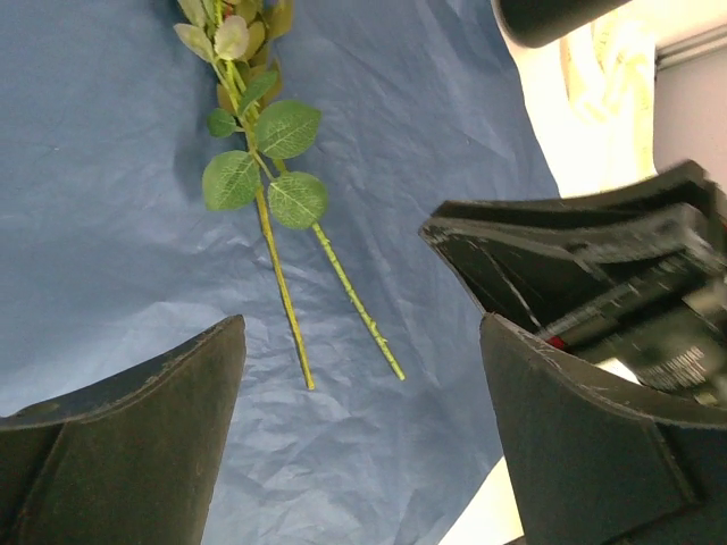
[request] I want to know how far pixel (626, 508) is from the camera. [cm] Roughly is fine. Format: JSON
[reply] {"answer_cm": 7}
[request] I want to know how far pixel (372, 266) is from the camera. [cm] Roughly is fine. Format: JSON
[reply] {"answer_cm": 36}
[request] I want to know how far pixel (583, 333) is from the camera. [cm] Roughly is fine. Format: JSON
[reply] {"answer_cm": 21}
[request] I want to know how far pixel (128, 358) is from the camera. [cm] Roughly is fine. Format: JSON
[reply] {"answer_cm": 25}
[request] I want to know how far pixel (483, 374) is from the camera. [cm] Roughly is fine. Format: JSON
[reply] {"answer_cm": 44}
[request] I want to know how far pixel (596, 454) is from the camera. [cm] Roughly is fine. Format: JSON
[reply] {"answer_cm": 8}
